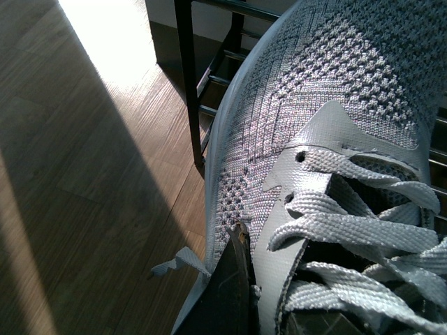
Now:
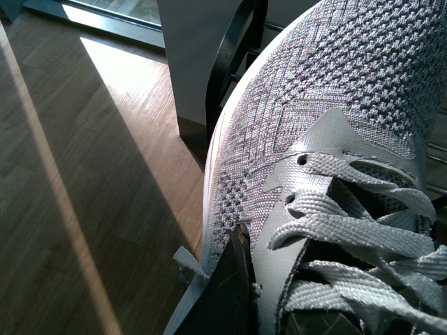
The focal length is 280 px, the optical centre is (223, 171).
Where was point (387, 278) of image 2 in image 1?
on the gripper
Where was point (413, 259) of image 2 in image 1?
on the gripper
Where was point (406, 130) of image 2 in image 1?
moved
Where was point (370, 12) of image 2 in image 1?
out of view
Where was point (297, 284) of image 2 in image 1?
on the gripper
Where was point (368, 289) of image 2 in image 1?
on the gripper
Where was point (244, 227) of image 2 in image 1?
on the gripper
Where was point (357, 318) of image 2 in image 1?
on the gripper
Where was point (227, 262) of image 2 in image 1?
on the gripper
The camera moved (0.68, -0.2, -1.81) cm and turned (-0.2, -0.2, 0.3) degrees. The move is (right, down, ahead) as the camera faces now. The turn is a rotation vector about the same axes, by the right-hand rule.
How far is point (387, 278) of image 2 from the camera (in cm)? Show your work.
Match in image 1: it moves with the camera, so can't triangulate
Depth ~ 7.1 cm
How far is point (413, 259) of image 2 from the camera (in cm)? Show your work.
Match in image 1: it moves with the camera, so can't triangulate
Depth ~ 7.4 cm
